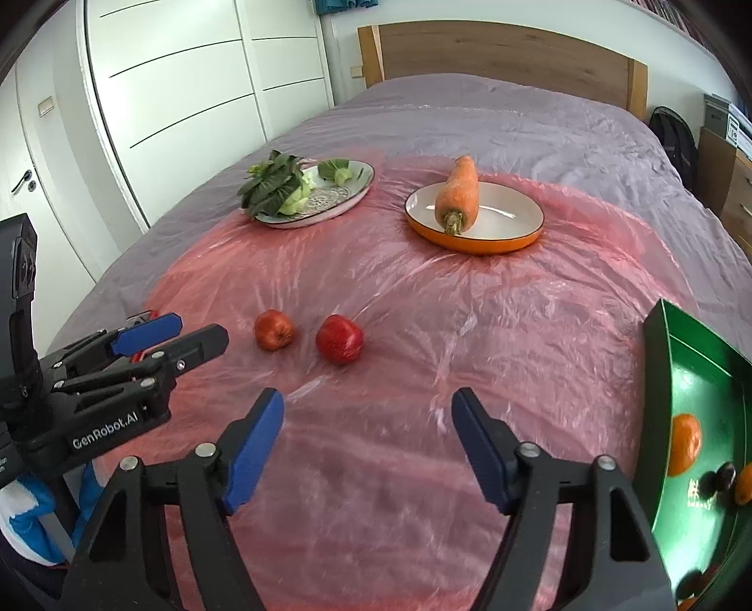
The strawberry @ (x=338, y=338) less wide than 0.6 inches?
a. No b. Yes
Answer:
a
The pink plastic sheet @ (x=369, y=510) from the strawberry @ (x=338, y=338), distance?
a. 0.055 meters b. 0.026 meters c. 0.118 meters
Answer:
c
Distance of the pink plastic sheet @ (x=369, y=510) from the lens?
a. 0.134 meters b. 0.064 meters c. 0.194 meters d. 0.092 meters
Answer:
a
